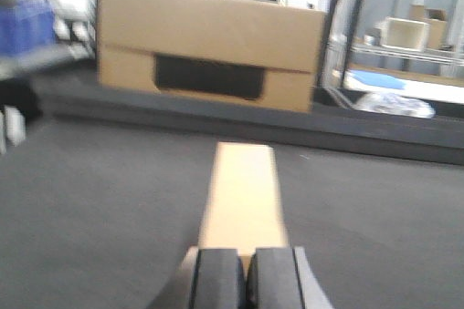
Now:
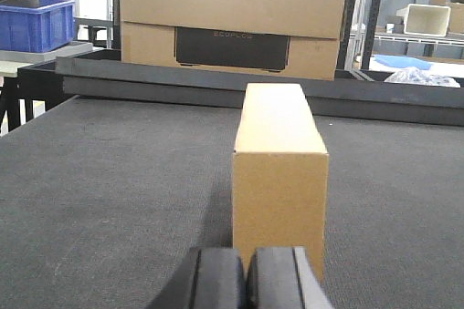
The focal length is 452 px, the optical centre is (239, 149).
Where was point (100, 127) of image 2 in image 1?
[76, 155]
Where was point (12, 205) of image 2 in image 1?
out of view
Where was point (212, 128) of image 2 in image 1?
[189, 159]
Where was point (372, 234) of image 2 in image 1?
[337, 289]
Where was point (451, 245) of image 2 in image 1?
[410, 302]
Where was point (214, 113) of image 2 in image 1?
[191, 141]
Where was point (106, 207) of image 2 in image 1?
[80, 255]
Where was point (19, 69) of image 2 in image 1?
out of view
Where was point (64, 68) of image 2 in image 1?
[42, 89]
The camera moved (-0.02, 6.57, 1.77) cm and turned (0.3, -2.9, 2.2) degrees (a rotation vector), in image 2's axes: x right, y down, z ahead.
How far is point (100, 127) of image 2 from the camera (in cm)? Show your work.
Same point in image 1: (76, 155)
Lens distortion: small
With the camera's turn undone = (76, 155) rotated by (-0.3, 2.9, -2.2) degrees = (102, 163)
Disparity in y = 163 - 127 = 36 px
Pixels from centre = 163 - 149 = 14 px
Depth = (focal length * move down - pixels from centre * move ahead) / disparity = (452 * 6.57 - 14 * 1.77) / 36 = (2969.64 - 24.78) / 36 = 2944.86 / 36 = 81.8 cm
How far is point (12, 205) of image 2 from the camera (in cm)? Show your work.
Same point in image 1: out of view, so can't triangulate
Depth ≈ 50.0 cm
